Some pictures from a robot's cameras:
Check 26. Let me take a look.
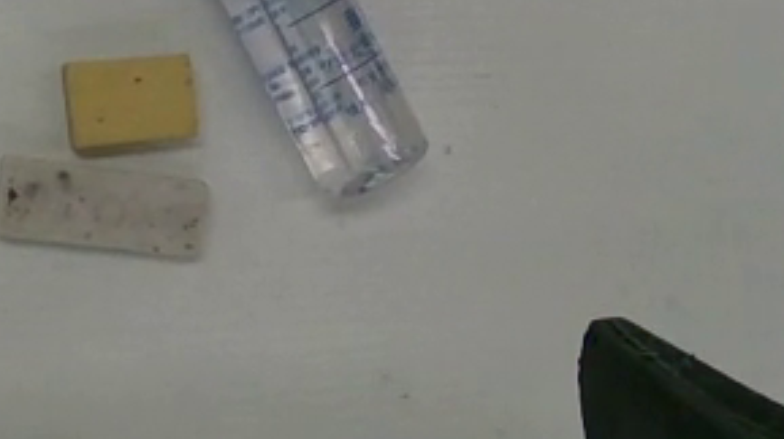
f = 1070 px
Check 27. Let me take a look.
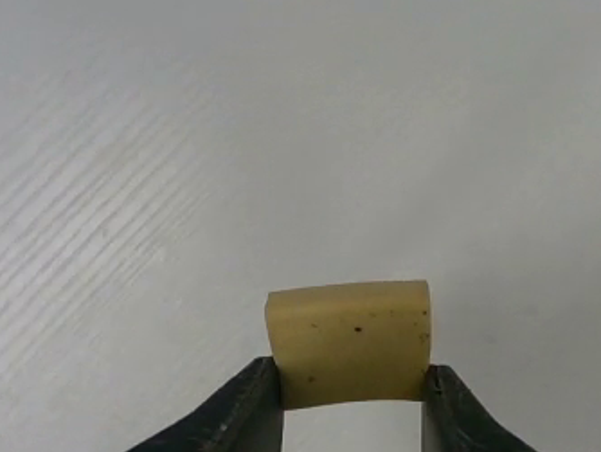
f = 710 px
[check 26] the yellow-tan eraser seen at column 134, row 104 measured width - 2.3 cm.
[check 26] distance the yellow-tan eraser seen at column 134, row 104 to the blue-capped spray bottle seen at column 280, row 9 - 4.4 cm.
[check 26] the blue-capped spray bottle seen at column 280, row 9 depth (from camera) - 26.7 cm.
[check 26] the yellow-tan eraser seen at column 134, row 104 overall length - 3.4 cm.
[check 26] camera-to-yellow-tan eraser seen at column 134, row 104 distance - 27.2 cm.
